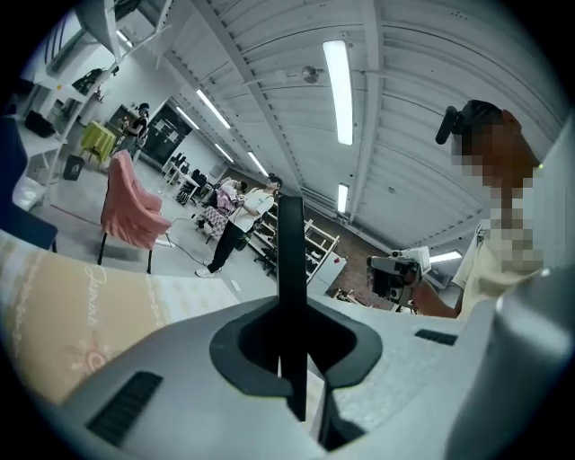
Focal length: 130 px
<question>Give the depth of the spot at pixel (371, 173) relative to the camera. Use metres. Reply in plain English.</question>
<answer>2.16 m, roughly.</answer>
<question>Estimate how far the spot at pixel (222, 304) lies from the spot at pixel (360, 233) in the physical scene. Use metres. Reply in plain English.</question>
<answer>My estimate is 4.38 m.</answer>
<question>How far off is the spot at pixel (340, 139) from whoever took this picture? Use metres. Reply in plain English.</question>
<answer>1.53 m from the camera.</answer>
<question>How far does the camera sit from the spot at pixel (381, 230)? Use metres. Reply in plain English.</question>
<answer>3.61 m from the camera.</answer>
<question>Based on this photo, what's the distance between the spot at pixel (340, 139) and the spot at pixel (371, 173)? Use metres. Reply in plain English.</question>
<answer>Somewhere around 1.05 m.</answer>
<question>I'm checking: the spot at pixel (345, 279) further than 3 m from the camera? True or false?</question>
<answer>True</answer>
